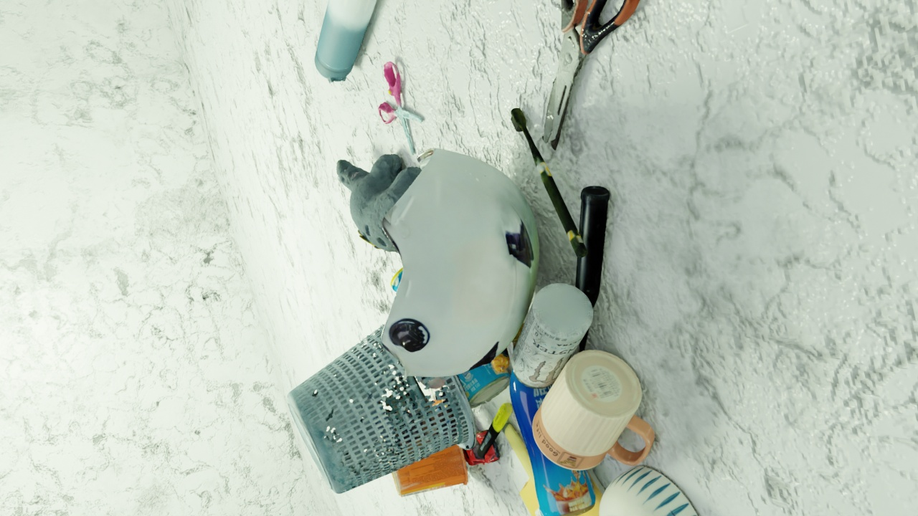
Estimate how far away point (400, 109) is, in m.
0.933
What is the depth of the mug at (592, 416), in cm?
66.3
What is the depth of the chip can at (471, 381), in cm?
90.4
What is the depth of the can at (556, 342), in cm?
67.4
